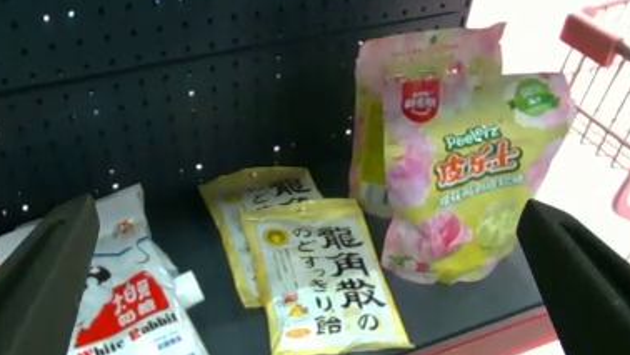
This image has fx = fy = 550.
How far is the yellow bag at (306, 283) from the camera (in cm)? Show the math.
True span ≈ 12.2 cm
Endpoints: (260, 292), (380, 269)
Span in pixels = √((380 - 260)² + (292 - 269)²) = 122 px
Depth = focal length × true span / span in pixels = 550 × 12.2 / 122 = 55.0 cm
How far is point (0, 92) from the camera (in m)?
0.509
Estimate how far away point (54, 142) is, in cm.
55.6
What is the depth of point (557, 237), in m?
0.116
